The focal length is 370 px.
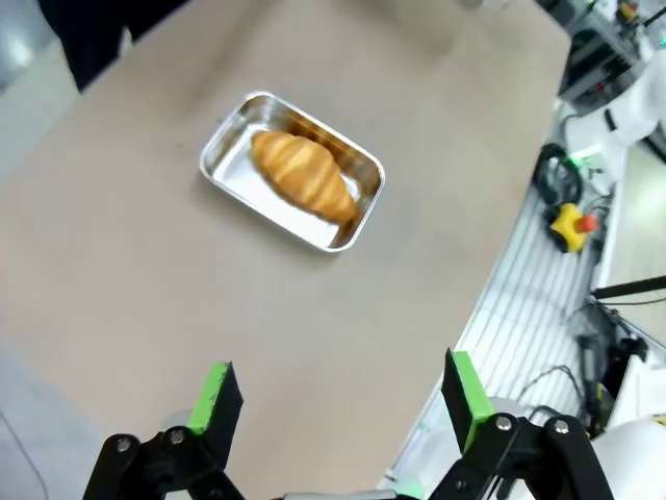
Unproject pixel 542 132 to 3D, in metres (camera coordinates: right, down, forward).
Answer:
(0.383, -0.259, 0.612)

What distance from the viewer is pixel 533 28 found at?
2.251ft

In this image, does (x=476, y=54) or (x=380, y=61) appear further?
(x=476, y=54)

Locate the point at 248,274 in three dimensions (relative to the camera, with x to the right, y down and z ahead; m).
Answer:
(-0.104, 0.006, 0.412)

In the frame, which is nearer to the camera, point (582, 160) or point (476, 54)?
point (476, 54)

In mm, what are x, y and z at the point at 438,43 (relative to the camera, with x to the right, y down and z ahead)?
(173, -398, 567)

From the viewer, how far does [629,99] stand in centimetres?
58.5

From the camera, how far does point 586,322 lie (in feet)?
2.293

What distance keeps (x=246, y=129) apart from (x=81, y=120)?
0.221 metres

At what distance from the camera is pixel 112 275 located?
1.199 ft

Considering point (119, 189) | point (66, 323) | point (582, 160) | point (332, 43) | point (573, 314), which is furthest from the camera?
point (582, 160)

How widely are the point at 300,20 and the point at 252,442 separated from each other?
23.09 inches

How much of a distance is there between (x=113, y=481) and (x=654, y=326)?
88.1 cm

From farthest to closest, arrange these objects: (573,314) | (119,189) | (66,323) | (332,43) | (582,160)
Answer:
(582,160), (573,314), (332,43), (119,189), (66,323)

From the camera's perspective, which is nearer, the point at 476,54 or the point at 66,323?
the point at 66,323

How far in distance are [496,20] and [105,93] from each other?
2.491 ft

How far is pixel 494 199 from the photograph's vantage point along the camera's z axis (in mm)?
539

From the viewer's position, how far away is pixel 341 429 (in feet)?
1.357

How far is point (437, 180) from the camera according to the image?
51.1 cm

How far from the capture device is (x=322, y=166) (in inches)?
16.19

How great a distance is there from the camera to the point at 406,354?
0.453 meters

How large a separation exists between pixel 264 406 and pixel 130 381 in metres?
0.153

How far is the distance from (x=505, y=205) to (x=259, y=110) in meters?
0.386
